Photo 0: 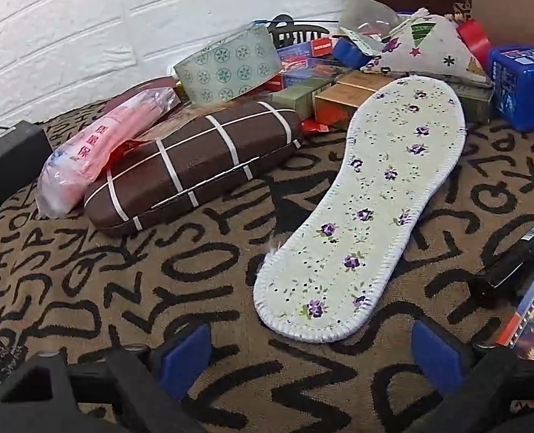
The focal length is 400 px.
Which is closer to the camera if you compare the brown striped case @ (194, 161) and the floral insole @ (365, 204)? The floral insole
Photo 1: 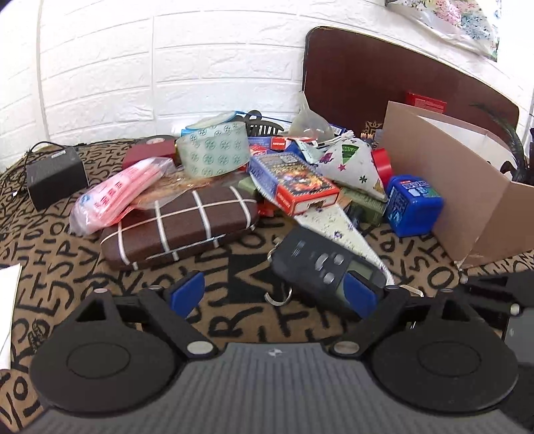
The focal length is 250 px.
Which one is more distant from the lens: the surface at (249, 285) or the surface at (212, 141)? The surface at (212, 141)
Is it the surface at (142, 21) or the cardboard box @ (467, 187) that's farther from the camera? The surface at (142, 21)
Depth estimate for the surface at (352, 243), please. 198 millimetres
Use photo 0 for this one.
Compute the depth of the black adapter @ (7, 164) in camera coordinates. 299 millimetres
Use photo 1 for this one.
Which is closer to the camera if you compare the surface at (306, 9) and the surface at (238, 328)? The surface at (238, 328)
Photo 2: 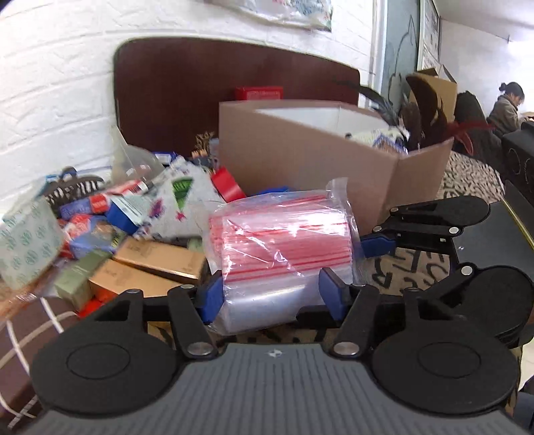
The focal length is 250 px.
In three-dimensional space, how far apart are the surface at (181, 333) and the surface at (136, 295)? 32 millimetres
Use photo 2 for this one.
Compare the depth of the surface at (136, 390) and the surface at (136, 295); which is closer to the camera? The surface at (136, 390)
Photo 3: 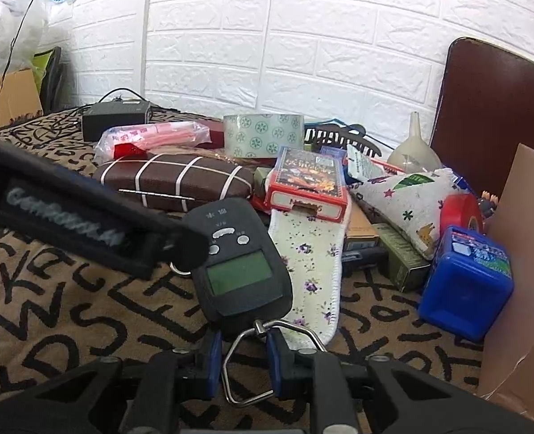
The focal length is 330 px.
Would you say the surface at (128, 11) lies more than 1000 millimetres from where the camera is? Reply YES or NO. NO
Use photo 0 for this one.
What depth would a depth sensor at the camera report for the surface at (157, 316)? 162 millimetres
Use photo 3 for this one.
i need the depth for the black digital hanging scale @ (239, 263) 127 millimetres
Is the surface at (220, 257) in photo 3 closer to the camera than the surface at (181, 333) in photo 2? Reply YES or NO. NO
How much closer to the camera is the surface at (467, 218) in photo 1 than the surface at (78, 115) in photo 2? 82 millimetres
